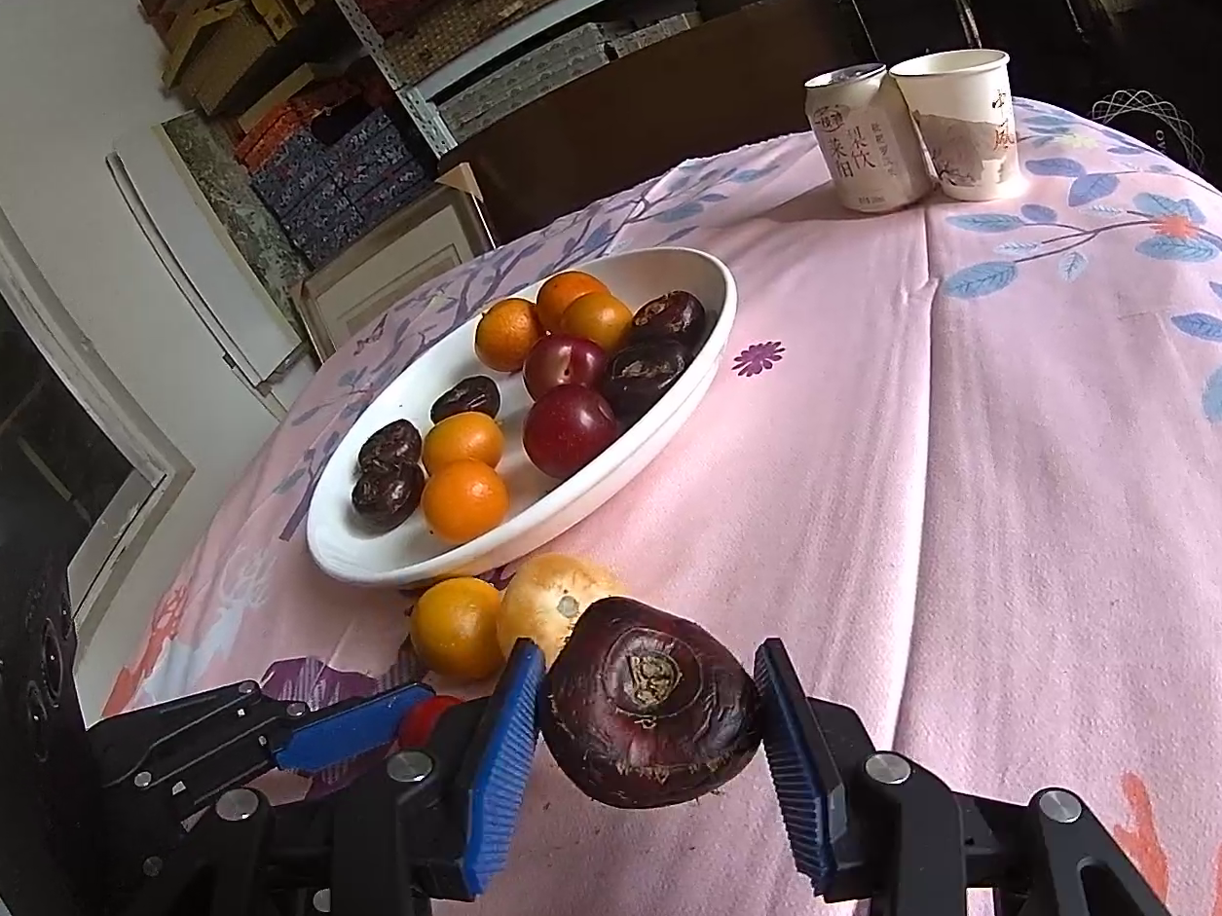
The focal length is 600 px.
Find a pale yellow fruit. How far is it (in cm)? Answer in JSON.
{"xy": [552, 588], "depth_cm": 17.6}
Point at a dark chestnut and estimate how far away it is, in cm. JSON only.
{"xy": [649, 712], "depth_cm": 10.2}
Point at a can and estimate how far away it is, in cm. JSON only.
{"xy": [855, 109], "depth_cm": 27.7}
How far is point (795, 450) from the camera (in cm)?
21.7
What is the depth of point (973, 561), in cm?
15.0
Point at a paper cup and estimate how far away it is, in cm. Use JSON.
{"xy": [958, 91], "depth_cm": 23.1}
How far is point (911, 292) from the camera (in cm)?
24.9
